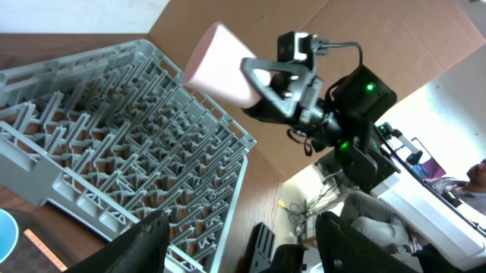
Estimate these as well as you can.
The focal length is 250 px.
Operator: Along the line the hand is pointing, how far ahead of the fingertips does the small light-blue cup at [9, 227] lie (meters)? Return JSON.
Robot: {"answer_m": 0.128}
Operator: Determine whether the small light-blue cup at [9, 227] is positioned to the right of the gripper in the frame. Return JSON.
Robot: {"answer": false}
